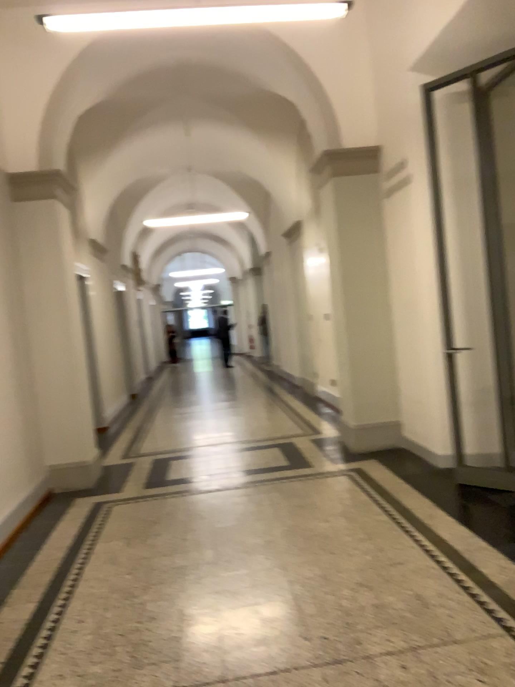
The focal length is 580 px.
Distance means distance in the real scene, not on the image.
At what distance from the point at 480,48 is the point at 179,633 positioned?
4132 mm

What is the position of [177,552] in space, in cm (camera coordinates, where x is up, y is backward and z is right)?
(-136, -373, -53)

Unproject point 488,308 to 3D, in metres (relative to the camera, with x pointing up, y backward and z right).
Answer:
(0.26, -4.64, 1.84)

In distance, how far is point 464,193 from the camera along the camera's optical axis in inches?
185

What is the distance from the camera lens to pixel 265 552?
359 cm

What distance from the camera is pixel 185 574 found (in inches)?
133

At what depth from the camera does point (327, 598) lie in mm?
2926

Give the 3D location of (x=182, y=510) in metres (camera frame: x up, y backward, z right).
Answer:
(-1.34, -4.60, -0.61)

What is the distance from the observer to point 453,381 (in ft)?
15.2

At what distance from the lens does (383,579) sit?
3074 mm

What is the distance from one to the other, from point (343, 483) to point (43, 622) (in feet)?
8.70

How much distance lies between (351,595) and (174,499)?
7.52ft

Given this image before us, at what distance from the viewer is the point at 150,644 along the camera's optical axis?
2674 mm

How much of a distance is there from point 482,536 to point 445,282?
1.94 m

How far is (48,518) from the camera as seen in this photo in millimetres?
4633

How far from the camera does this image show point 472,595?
2.83 metres
